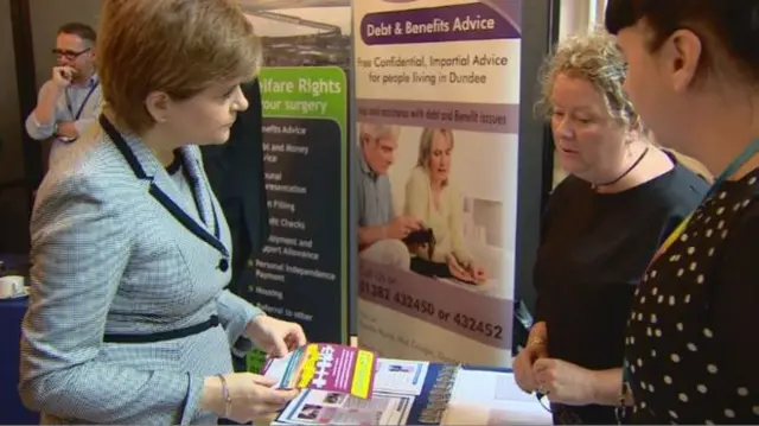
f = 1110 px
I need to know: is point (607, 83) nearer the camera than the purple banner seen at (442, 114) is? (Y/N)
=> Y
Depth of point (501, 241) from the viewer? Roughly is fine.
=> 458 centimetres or so.
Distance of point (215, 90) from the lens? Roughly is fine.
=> The camera is 318 centimetres from point (215, 90).
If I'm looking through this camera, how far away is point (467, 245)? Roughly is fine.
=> Depth: 472 centimetres.
